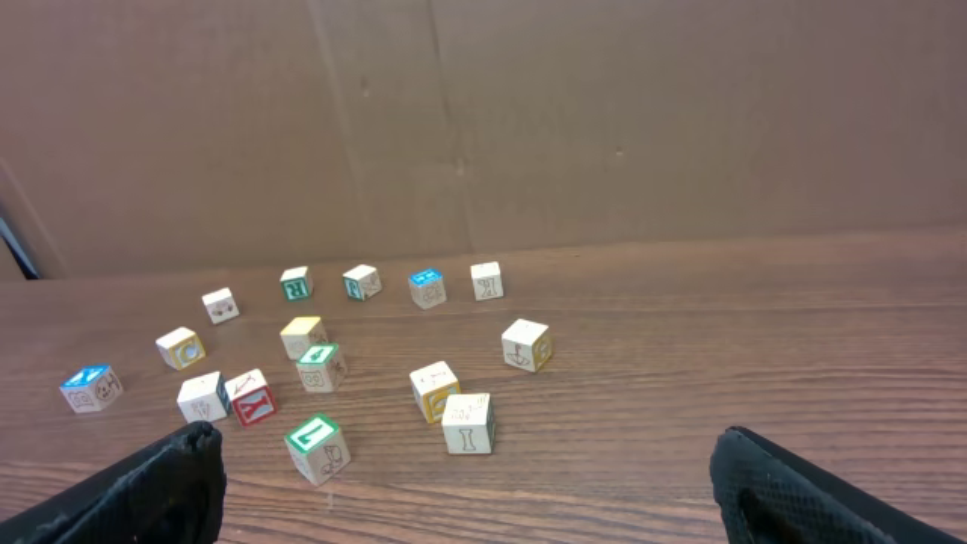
If you stood where the camera is, facing the same way, which way, right or left, would you turn your head to look straight at the wooden cube at (318, 440)? Answer: Left
Swiping the wooden cube at (318, 440) away from the gripper: left or right, from the camera's view? Answer: Left
